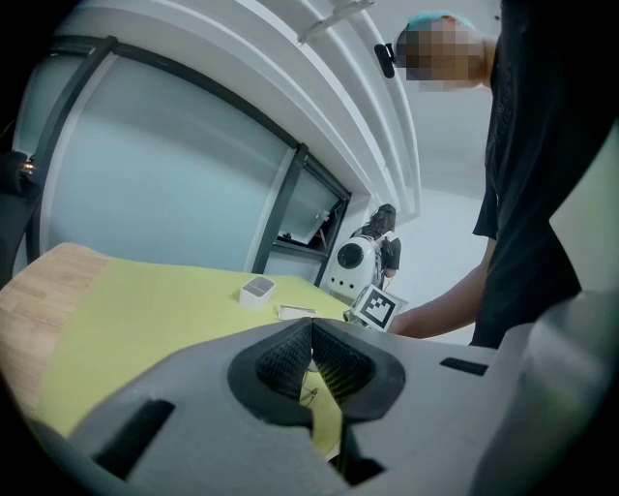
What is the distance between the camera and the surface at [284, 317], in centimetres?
48.7 centimetres

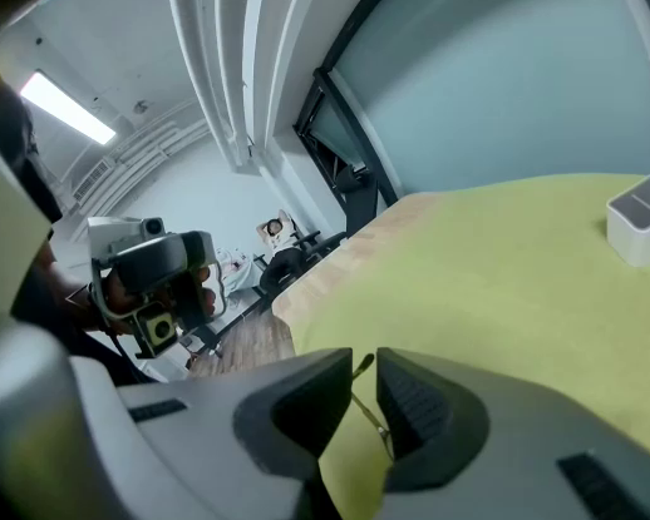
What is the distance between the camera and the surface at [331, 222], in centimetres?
217.6 centimetres

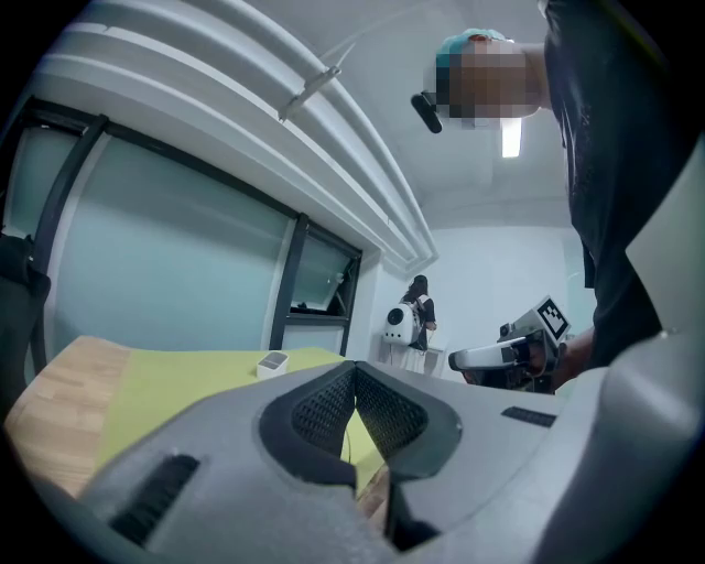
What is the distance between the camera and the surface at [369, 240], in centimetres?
172.9 centimetres

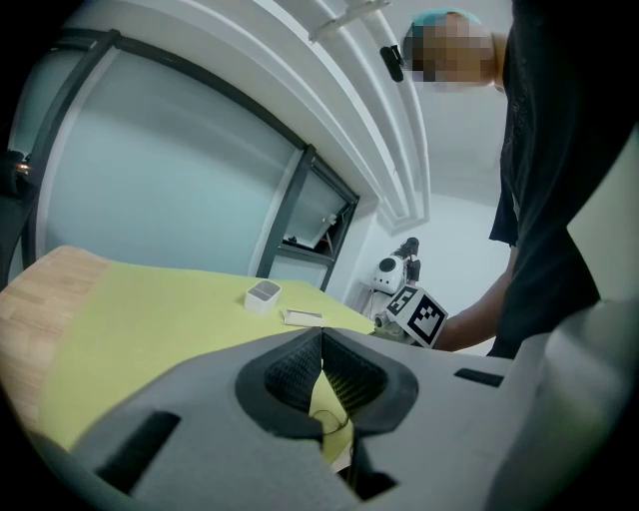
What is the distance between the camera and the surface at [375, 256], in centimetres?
208.2 centimetres

